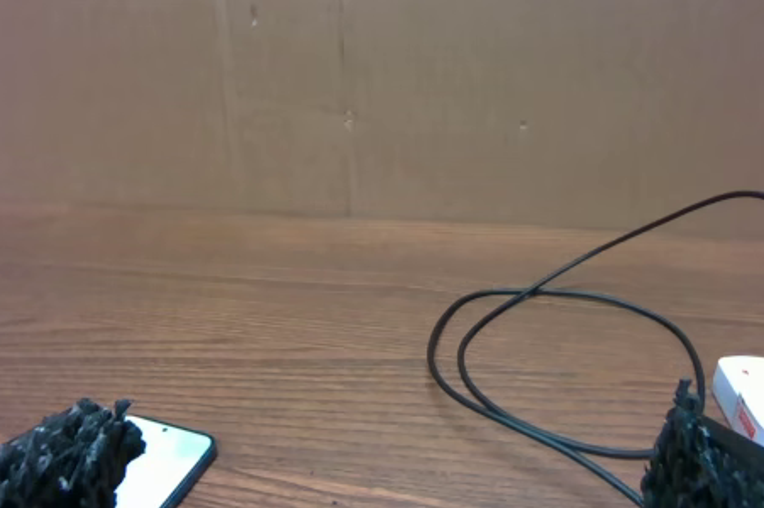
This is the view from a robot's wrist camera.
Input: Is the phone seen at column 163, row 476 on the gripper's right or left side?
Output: left
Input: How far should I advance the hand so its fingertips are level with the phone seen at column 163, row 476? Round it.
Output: 6 in
